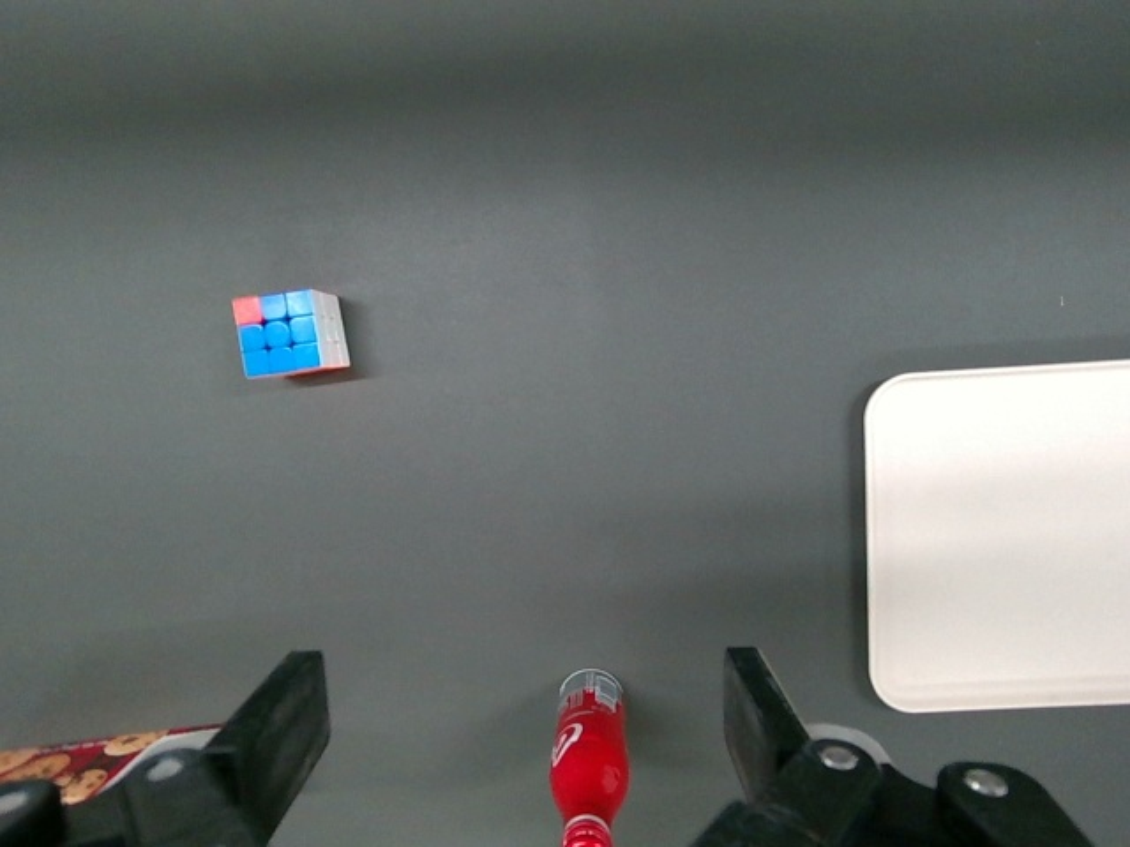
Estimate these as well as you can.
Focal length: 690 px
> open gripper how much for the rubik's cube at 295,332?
6.9 cm.
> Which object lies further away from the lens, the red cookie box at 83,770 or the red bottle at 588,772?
The red cookie box.
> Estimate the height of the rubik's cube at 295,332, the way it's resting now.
5.1 cm.
